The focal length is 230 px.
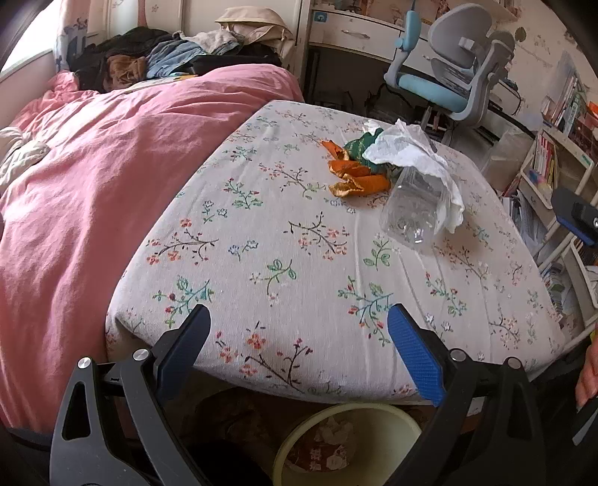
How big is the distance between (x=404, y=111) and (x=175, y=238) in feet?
5.467

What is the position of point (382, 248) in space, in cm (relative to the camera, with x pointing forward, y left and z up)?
(19.4, -7.6, -0.4)

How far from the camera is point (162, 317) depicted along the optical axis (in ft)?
0.410

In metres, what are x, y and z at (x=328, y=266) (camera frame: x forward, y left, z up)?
(0.173, -0.023, -0.018)

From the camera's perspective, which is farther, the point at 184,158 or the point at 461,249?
the point at 184,158

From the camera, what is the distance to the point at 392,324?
4.19 inches

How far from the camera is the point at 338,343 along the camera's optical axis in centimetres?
13.3

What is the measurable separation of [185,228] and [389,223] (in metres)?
0.190

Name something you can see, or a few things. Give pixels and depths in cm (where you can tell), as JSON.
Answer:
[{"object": "pink quilt", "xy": [93, 168]}, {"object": "pale yellow bin", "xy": [389, 423], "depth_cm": 25.9}, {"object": "floral-printed sheet", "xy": [284, 239], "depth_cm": 18.4}]

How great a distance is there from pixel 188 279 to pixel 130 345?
0.079 metres

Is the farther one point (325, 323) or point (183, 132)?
point (183, 132)

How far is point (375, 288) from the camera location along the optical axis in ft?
0.540

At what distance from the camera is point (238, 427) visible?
1.030ft

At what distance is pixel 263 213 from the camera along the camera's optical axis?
0.660ft

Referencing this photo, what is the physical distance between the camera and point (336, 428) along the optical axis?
0.359 metres

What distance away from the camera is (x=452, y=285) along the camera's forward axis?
0.174 metres

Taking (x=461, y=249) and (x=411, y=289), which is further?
(x=461, y=249)

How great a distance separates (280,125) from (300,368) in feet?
1.130
